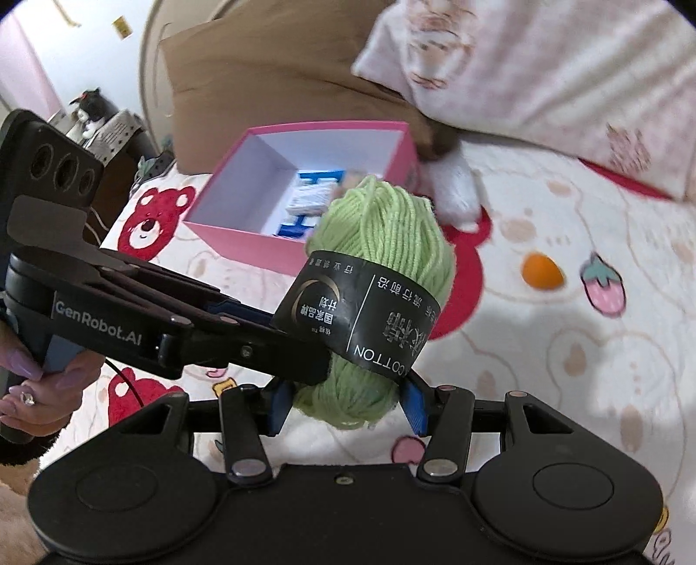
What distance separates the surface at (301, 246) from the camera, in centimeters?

33.0 centimetres

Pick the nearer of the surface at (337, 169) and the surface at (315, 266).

The surface at (315, 266)

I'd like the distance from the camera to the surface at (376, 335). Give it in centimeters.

11.7 centimetres

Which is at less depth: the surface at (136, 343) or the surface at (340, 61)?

The surface at (136, 343)

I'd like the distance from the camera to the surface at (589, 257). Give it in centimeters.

30.8 centimetres

